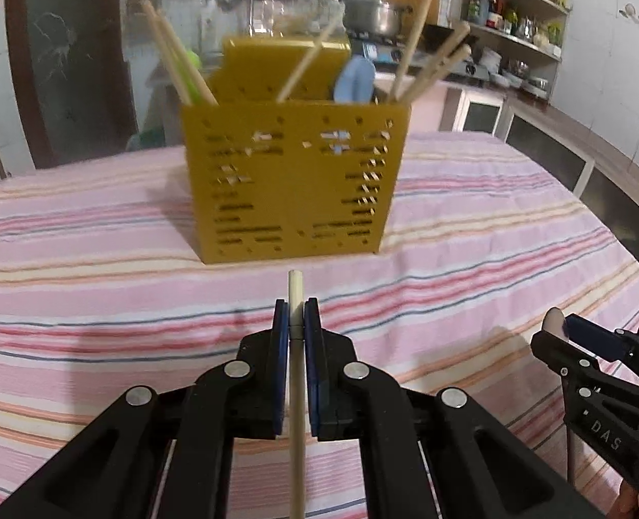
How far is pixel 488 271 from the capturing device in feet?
0.87

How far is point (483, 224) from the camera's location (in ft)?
1.04

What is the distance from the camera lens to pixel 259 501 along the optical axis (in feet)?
0.41

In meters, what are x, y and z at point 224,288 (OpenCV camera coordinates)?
(-0.070, 0.022, 0.224)

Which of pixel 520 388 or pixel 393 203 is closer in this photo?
pixel 520 388

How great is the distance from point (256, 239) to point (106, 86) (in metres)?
1.47

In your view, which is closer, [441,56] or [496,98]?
[441,56]

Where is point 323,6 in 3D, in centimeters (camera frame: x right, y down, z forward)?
(4.3, -116.3, 111.9)

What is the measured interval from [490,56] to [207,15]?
5.264ft

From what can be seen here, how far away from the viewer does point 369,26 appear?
0.95 metres

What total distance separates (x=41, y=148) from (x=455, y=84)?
2.02m

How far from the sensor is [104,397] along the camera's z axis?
149 millimetres

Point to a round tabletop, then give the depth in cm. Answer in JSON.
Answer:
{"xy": [40, 264], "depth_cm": 20.3}

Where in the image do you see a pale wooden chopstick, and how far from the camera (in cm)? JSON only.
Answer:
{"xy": [296, 417], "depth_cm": 11.0}

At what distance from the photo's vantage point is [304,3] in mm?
1080

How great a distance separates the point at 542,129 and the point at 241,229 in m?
1.46

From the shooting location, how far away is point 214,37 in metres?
1.05

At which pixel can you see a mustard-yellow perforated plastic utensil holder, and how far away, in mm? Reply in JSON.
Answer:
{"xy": [295, 182], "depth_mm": 211}

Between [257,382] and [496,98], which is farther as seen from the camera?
[496,98]

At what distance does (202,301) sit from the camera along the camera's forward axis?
213mm
